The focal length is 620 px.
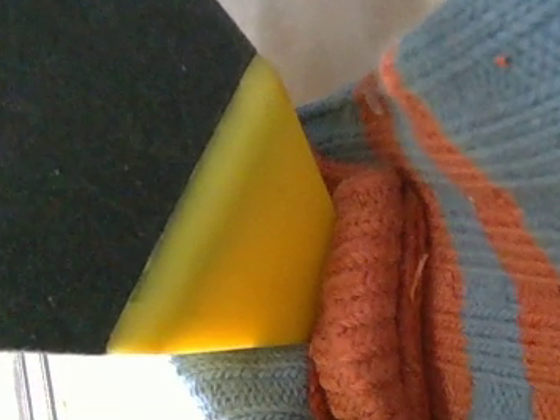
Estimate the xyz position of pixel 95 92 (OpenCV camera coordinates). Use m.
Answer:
(-0.018, -0.011, 0.062)

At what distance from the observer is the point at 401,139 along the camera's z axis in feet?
0.29

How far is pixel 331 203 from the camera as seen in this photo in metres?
0.09

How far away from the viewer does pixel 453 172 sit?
0.08 m

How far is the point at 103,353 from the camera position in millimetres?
63

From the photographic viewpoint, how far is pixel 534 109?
0.07 m

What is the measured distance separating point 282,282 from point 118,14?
0.119ft

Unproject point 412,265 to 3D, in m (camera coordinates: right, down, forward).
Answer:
(0.018, 0.008, 0.084)

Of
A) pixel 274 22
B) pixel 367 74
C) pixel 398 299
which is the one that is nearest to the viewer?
pixel 398 299

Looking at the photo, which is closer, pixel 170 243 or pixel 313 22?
pixel 170 243

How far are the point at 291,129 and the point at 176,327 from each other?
0.085 feet

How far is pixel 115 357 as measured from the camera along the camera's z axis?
0.19m

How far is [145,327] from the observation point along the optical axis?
65mm

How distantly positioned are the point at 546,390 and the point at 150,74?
0.186 ft

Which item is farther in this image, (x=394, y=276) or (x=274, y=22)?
(x=274, y=22)

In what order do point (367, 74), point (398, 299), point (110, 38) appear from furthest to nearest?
point (367, 74) > point (398, 299) > point (110, 38)

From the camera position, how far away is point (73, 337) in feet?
0.20

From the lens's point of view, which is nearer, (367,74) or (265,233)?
(265,233)

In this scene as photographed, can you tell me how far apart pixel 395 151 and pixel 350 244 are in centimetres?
1.6

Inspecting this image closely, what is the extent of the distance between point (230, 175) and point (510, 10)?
1.41 inches

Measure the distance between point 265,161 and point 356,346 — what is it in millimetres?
26

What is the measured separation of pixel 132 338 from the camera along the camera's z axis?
0.06 m

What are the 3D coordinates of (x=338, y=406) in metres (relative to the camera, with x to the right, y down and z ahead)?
(0.008, 0.026, 0.079)
